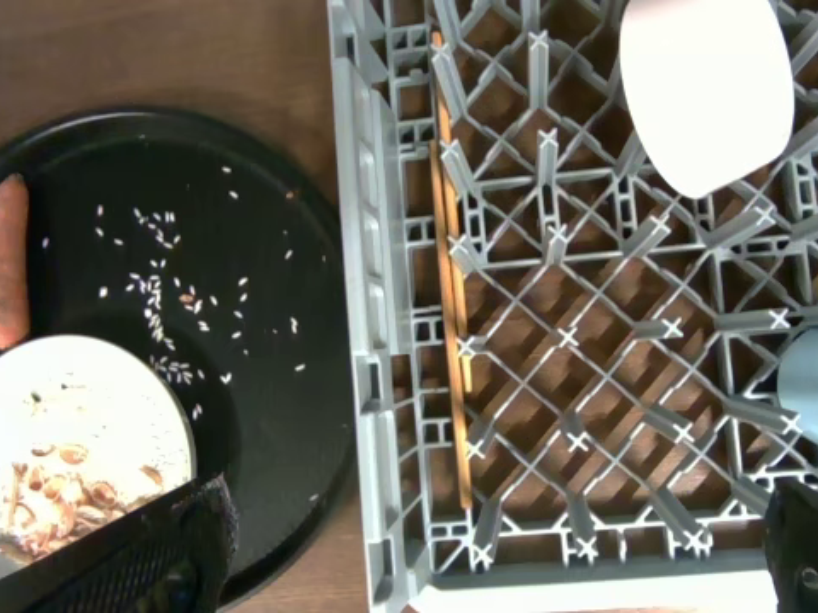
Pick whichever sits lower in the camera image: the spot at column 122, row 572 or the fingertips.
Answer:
The spot at column 122, row 572.
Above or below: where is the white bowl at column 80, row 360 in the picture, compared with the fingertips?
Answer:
Above.
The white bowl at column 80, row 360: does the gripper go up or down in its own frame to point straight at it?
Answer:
Down.
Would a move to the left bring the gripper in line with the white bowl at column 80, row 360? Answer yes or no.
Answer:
Yes.
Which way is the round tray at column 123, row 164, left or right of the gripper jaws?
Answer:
Left.
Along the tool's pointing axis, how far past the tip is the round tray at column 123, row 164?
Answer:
33.9 centimeters.
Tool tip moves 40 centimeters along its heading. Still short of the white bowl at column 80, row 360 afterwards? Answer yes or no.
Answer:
No.
